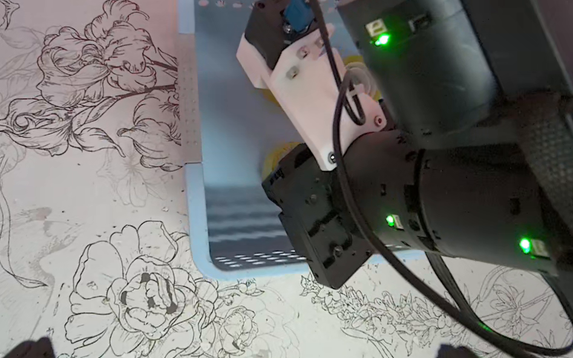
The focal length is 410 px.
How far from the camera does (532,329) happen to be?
0.41m

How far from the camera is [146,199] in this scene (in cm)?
30.7

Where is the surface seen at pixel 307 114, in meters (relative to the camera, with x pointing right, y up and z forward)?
(0.010, 0.034, 0.224)

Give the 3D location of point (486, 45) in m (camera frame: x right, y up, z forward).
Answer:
(0.056, 0.036, 0.119)

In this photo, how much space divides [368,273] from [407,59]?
257 millimetres

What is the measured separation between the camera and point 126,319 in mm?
290

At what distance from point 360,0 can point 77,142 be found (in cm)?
24.9

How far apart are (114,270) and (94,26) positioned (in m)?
0.18

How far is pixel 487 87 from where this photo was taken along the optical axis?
12.5cm

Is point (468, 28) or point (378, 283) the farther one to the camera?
point (378, 283)

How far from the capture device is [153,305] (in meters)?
0.30

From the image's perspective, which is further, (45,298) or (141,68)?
(141,68)

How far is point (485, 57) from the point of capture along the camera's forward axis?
0.12 meters

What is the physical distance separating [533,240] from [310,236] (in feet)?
0.34

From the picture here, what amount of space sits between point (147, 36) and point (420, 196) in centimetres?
25.9

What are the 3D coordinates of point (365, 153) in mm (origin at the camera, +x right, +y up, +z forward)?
(38, 13, 209)

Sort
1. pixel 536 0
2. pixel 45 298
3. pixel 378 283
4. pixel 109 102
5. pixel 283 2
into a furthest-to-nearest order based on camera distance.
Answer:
pixel 378 283
pixel 109 102
pixel 45 298
pixel 283 2
pixel 536 0

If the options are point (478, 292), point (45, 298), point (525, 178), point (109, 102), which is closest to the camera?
point (525, 178)

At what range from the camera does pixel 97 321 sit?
0.28m

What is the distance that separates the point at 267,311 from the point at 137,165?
146 millimetres

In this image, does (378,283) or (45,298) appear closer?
(45,298)

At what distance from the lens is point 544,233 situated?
0.439 ft

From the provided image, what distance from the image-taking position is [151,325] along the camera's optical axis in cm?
29.6
